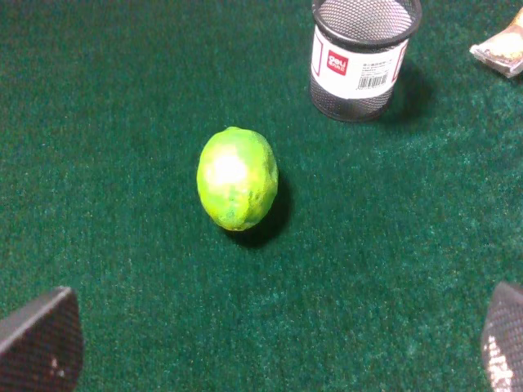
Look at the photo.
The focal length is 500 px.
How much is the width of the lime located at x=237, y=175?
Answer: About 61 mm
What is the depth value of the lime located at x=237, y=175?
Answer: About 360 mm
